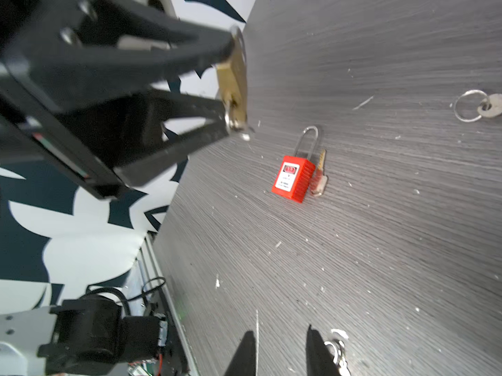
1. Would shifting the key at pixel column 494, row 106 a little to the left in the picture bring it closer to the red padlock there?
Yes.
2. Which arrow key, right or left, moves a cursor on this image from the red padlock toward the key at pixel column 494, row 106?
Right.
3. Someone ordered these by distance from the lens, farthest first: the red padlock, then the key at pixel column 494, row 106. Is that correct or wrong?
Correct.
